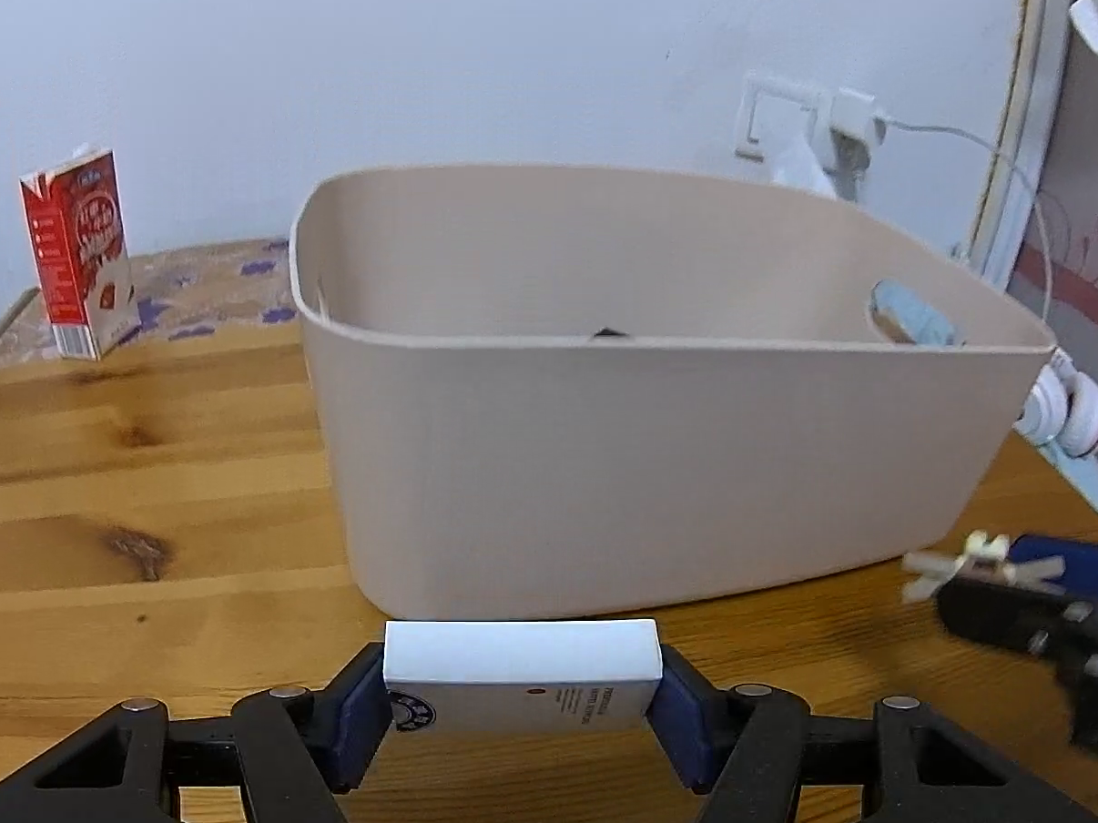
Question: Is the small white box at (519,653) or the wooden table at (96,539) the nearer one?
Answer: the small white box

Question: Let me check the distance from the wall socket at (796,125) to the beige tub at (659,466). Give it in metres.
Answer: ~0.597 m

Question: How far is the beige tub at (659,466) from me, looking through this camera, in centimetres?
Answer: ~18.3 cm

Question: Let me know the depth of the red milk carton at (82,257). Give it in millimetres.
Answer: ~335 mm

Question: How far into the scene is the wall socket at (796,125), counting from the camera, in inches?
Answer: ~22.8 in

